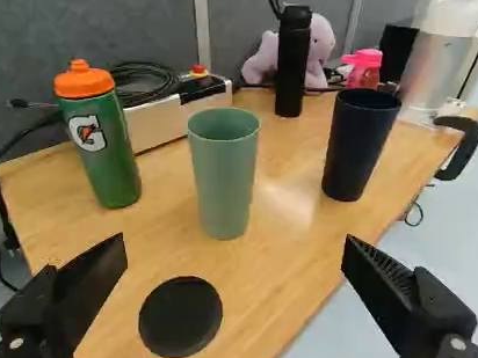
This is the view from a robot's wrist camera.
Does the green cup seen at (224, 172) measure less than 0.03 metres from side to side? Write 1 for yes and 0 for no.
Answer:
0
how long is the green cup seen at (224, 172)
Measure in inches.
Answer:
7.1 inches
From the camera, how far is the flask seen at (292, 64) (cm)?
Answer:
64.8 centimetres
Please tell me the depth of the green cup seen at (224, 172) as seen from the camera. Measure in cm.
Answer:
31.8 centimetres
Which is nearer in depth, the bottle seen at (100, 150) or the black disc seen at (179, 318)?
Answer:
the black disc
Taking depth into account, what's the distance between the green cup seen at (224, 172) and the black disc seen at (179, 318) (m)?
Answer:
0.168 metres
